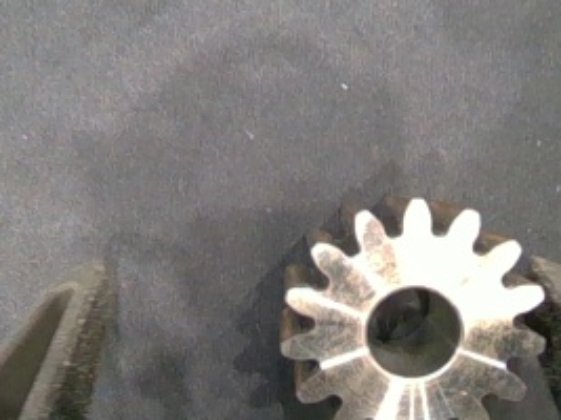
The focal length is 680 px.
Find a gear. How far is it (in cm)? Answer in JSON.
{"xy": [408, 339], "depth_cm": 11.5}
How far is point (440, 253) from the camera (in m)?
0.100
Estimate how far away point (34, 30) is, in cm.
12.2
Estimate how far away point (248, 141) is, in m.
0.125
